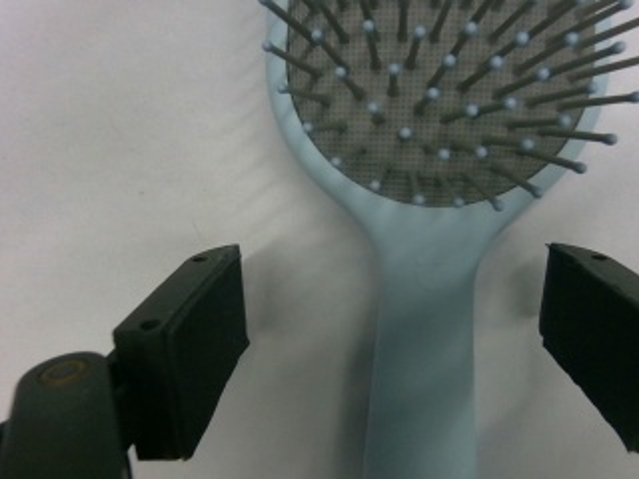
What's the depth of the hairbrush located at (426, 300) in this frame (centimetres)? No need to be exact. (Use missing if it's out of view.)
In this image, the depth of the hairbrush located at (426, 300) is roughly 8 cm.
